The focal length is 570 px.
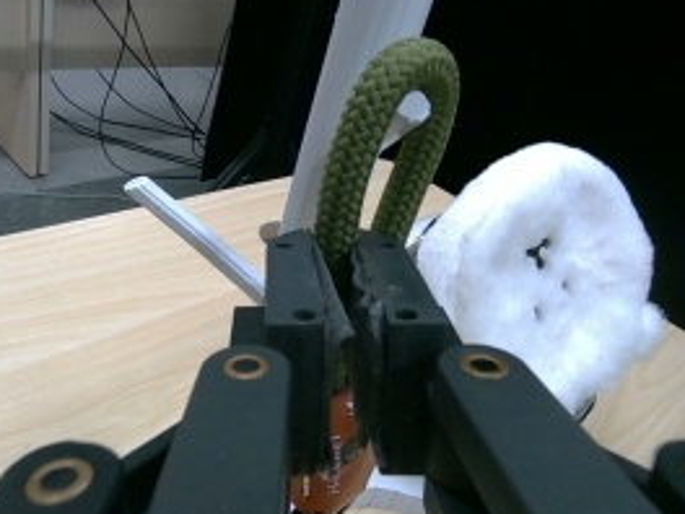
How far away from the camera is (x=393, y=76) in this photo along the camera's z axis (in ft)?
0.303

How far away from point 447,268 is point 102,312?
216 millimetres

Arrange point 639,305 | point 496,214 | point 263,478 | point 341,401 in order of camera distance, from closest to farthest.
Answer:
point 263,478
point 341,401
point 496,214
point 639,305

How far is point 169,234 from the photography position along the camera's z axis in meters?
0.422

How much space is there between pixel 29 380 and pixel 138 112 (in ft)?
6.022

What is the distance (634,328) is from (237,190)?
13.32 inches

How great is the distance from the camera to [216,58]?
173.9cm

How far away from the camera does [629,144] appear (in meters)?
1.096

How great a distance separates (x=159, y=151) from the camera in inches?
73.35

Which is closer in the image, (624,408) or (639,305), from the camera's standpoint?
(639,305)

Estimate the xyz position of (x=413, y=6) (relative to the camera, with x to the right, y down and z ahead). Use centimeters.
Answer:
(1.5, -5.5, 12.4)

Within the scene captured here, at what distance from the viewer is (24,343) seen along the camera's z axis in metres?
0.297

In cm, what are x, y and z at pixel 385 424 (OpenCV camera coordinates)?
(0.6, 2.5, 8.6)

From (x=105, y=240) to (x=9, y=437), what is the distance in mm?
174

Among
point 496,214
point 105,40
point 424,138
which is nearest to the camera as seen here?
point 424,138

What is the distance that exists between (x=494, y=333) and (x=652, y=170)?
3.259 feet

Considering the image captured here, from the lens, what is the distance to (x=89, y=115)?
1861 mm

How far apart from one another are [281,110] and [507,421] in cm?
139.7

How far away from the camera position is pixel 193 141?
199.3cm

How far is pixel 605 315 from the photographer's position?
0.296 metres

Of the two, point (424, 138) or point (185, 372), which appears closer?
point (424, 138)

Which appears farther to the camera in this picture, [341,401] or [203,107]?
[203,107]

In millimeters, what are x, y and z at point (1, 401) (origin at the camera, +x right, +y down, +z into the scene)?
(-169, 72, 265)
